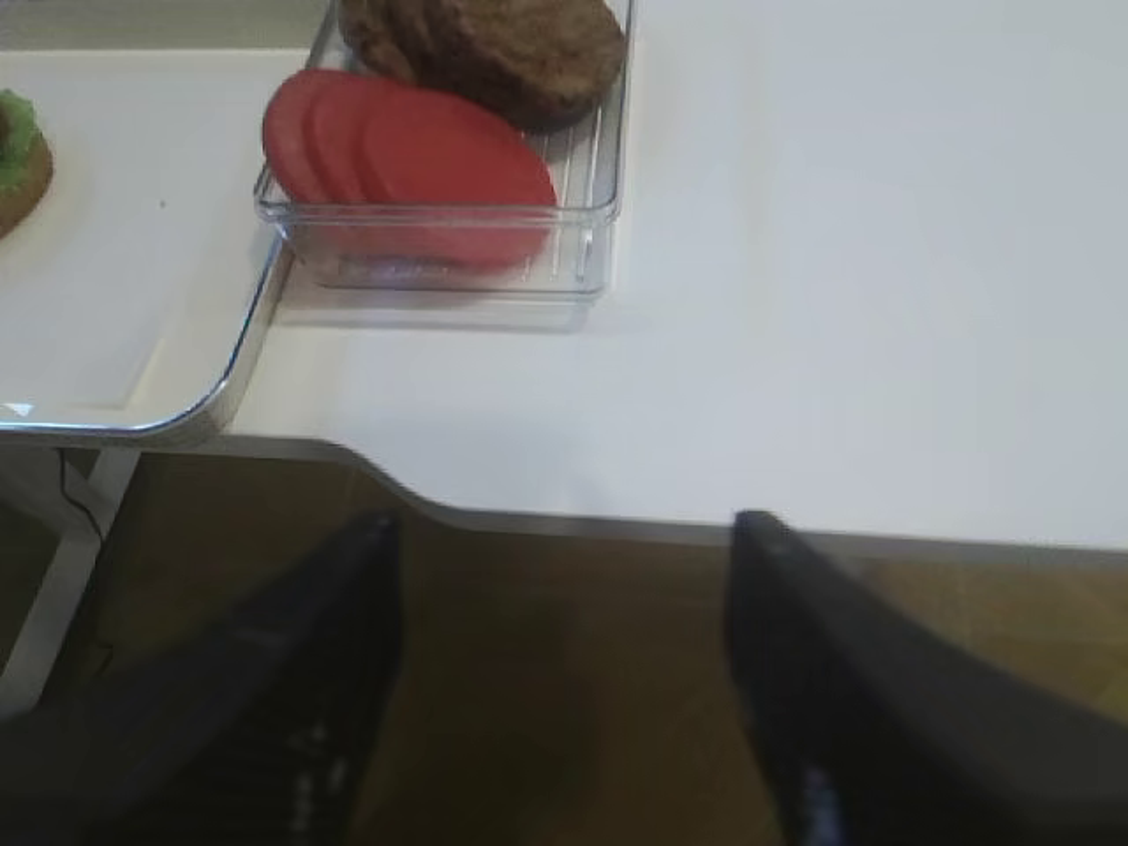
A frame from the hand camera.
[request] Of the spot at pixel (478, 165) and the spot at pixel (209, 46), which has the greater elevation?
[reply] The spot at pixel (478, 165)
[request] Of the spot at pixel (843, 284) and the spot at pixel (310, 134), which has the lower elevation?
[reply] The spot at pixel (843, 284)
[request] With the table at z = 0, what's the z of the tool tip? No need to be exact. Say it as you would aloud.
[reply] Fifteen centimetres
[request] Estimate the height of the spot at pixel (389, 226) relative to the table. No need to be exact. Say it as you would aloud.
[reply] Four centimetres
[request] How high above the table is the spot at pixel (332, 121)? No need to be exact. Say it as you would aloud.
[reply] Five centimetres
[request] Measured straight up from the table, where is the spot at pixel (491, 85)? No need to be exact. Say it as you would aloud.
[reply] Four centimetres
